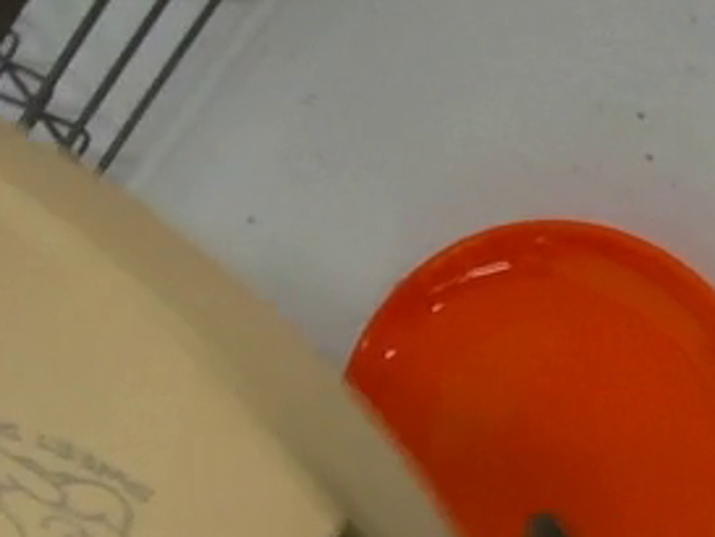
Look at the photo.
- How far into the scene is point (525, 512), counting from the camera? Measure in cm.
= 31.4
- what depth is point (619, 362) at
Measure in cm.
= 30.0
- When you look at this photo, can you tell me which of the two, point (116, 472) or point (197, 344), is positioned farther away from the camera that took it?
= point (116, 472)
- From where this photo was taken, how far away is point (127, 231)? Measure in cm.
= 11.9
- Give me the depth of point (213, 441). Measure in cm.
= 16.0
- From the camera, how far is point (580, 530)? Measure in cm.
= 30.3
- Distance between point (197, 344) and point (525, 512) please
Measure in cm.
= 22.2
- Estimate the distance that separates point (580, 530) and point (213, 441). Measure in cm.
= 17.7
